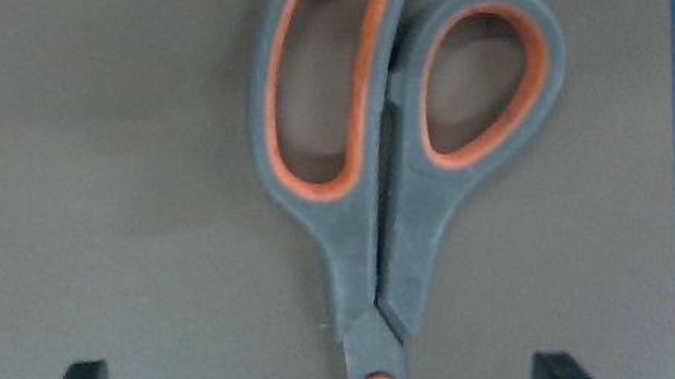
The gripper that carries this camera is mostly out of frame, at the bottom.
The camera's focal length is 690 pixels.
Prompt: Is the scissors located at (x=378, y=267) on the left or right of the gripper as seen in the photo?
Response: Right.

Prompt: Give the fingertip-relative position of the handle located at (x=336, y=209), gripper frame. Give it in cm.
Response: Right: 0.6 cm, then up: 3.4 cm, then forward: 1.6 cm.

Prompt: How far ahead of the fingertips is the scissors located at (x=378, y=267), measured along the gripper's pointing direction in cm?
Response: About 2.1 cm.

